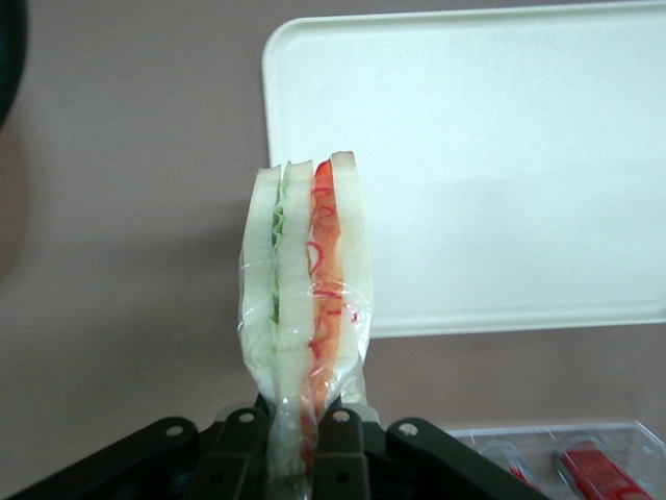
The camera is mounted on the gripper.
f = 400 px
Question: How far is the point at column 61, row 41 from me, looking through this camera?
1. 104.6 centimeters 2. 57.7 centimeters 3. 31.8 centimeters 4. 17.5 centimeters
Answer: 3. 31.8 centimeters

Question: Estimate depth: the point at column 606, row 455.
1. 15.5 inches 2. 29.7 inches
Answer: 1. 15.5 inches

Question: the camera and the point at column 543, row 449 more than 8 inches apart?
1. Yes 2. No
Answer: 1. Yes

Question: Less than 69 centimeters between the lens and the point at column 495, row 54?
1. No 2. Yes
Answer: 2. Yes

